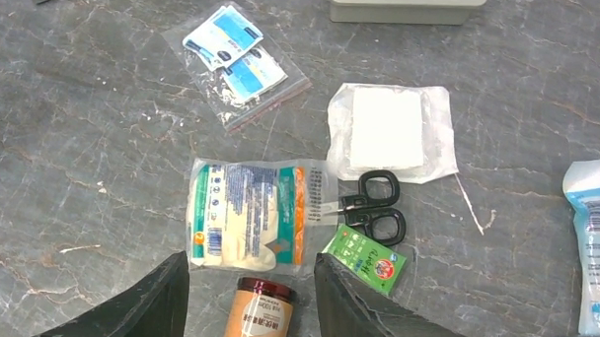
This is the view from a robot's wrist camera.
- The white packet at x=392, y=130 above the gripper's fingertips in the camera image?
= yes
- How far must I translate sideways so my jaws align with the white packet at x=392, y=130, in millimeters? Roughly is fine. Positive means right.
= 118
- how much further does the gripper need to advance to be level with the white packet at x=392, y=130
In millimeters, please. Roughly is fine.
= 202
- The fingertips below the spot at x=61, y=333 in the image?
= no
